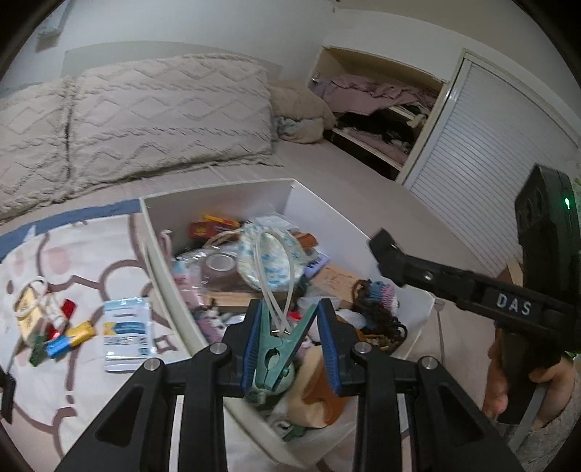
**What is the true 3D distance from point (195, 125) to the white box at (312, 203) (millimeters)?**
Taking depth into account, point (195, 125) and the white box at (312, 203) are 430 millimeters apart.

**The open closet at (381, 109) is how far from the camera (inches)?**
The camera sees the open closet at (381, 109) at a depth of 34.9 inches.

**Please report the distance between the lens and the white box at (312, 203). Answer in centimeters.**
Measured from the camera, the white box at (312, 203) is 36.7 centimeters away.

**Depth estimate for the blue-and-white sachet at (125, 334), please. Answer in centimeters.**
Seen from the camera, the blue-and-white sachet at (125, 334) lies at a depth of 19.3 centimeters.

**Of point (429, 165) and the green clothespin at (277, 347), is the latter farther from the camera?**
no

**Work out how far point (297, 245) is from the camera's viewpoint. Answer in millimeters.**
The z-distance from the camera to point (297, 245) is 275 millimeters.

